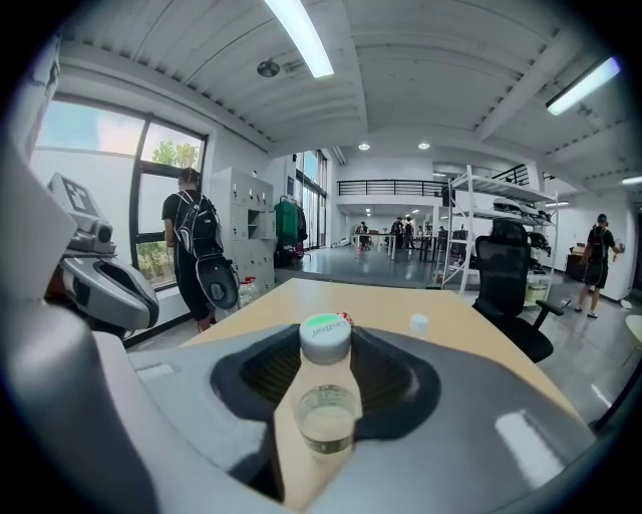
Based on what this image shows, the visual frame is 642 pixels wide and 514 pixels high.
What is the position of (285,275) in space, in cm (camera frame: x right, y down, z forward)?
(-80.2, 41.3, 286.5)

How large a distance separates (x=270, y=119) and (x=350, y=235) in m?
4.686

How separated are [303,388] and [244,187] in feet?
7.109

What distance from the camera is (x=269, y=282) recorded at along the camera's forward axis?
8.160 ft

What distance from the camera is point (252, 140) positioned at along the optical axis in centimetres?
210.0

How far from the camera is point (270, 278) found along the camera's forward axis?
2519mm

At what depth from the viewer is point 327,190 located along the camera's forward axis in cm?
523.5

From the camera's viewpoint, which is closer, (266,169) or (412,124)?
(412,124)

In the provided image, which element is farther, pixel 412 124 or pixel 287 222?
pixel 287 222

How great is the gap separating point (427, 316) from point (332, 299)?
41.0 centimetres

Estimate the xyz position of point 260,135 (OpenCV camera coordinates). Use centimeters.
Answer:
(-120.7, -216.9, 221.0)

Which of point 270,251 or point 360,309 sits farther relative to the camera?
point 270,251

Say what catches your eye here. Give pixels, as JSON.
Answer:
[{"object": "black backpack", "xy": [198, 250]}]

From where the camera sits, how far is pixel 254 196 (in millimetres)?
1972

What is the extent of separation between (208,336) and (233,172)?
189.1cm

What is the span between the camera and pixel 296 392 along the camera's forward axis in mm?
246

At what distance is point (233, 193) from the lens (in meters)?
1.605

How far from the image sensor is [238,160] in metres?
2.037
